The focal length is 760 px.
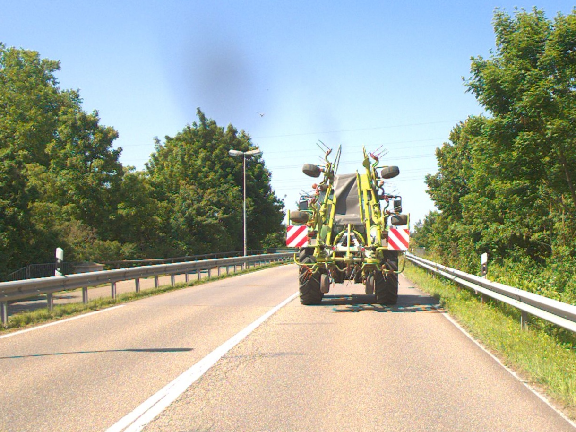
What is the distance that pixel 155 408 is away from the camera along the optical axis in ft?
22.6

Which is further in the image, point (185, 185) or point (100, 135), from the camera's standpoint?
point (185, 185)

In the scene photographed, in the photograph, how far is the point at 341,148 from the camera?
1665 centimetres

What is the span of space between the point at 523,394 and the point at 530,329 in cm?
422

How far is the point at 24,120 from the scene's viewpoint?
56393 millimetres

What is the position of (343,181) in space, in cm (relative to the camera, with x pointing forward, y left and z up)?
(1521, -111, 65)

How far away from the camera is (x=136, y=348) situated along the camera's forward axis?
10.8 m

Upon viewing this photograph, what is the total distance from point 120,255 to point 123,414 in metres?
36.7

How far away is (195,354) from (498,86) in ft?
43.9

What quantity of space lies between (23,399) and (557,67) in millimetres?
16061

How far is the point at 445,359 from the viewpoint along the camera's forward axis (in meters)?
9.49

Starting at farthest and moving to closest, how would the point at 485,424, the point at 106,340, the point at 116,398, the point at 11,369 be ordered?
1. the point at 106,340
2. the point at 11,369
3. the point at 116,398
4. the point at 485,424

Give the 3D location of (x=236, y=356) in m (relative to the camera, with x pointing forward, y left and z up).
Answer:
(10.01, 0.67, -1.74)

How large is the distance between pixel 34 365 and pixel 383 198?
37.1 feet

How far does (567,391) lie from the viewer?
7.00 m

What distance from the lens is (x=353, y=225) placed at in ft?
51.3

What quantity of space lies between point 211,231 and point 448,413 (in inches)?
1923

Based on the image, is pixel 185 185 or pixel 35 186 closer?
pixel 35 186

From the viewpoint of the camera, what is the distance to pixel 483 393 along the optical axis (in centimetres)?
740

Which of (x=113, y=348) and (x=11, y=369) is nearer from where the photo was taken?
(x=11, y=369)

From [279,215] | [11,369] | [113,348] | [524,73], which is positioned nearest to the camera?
[11,369]

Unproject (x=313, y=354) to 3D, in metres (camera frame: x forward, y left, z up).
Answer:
(10.03, -0.34, -1.74)

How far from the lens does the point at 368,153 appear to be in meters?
16.1
